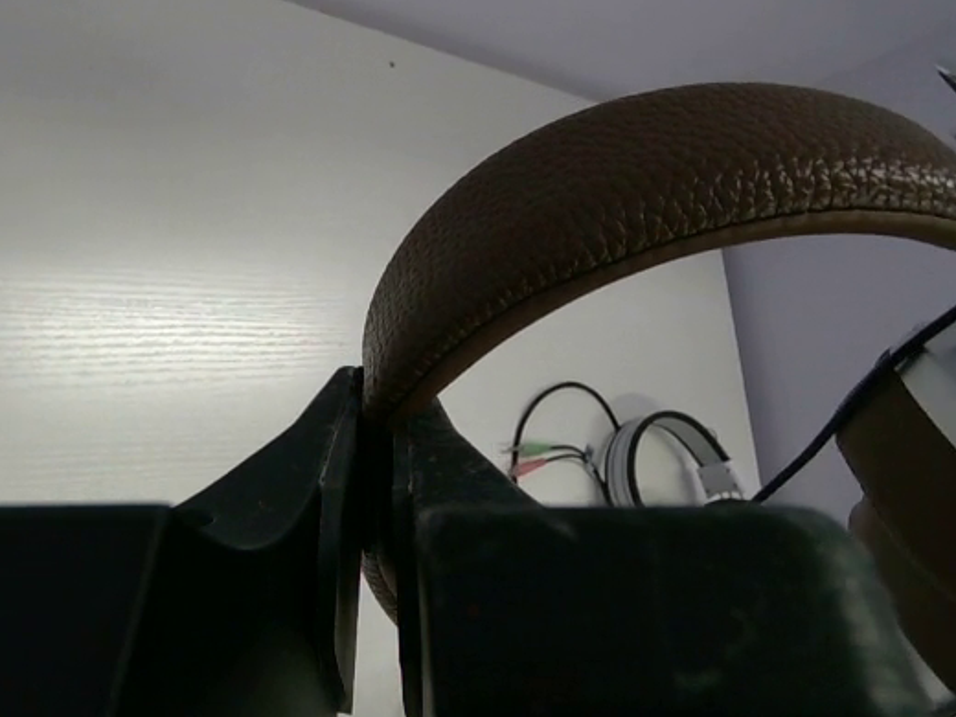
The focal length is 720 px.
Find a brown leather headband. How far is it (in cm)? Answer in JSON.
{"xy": [644, 192], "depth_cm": 9.1}
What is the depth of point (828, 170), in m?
0.086
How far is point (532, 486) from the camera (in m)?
0.612
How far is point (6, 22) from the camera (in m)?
0.436
